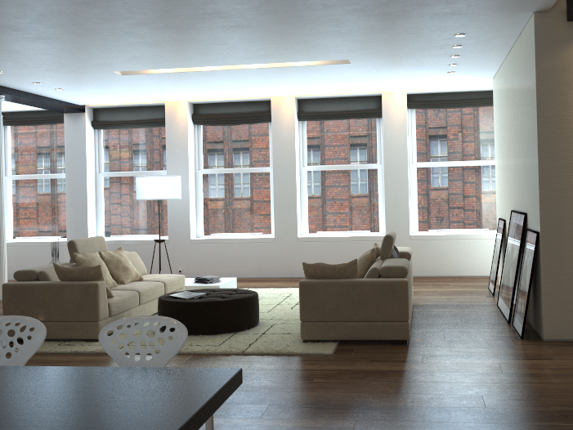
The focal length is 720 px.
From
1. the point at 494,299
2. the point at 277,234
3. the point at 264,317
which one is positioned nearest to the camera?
the point at 264,317

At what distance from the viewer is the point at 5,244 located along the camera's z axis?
1046 cm

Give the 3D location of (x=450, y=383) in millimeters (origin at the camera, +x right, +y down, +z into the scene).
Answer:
(1182, 1213, 5216)

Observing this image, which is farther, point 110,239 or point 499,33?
point 110,239

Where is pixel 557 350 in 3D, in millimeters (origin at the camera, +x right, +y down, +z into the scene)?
(2319, 1156, 6144)

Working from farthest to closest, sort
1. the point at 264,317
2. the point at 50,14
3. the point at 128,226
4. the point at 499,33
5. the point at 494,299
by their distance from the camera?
the point at 128,226 > the point at 494,299 > the point at 264,317 > the point at 499,33 > the point at 50,14

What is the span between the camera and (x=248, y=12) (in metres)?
6.33

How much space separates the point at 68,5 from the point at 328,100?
21.7 ft

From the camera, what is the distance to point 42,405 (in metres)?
2.40

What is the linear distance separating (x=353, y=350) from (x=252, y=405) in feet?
5.75

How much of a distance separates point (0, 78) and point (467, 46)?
19.7ft

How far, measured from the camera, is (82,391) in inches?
101

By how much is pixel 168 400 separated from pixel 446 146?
397 inches

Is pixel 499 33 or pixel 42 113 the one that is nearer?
pixel 499 33

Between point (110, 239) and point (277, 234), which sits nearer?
point (277, 234)

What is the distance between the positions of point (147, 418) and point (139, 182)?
929 centimetres

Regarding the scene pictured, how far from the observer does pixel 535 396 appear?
483 centimetres

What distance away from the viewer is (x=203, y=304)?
23.7 ft

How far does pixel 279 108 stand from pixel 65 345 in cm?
616

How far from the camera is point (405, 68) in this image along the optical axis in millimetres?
9343

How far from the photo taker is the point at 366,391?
5.09 metres

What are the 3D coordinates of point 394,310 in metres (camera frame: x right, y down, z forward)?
(0.98, 0.86, 6.56)

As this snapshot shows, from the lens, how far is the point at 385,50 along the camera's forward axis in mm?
8118
